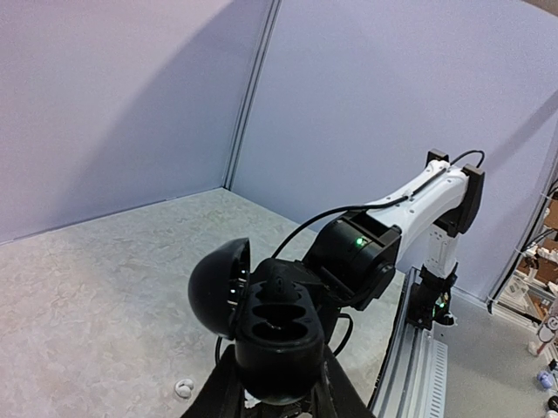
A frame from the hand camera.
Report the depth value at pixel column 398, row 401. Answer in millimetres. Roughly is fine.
383 millimeters.
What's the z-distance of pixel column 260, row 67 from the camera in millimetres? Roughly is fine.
982 millimeters.
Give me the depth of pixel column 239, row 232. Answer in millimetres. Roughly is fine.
792 millimeters.
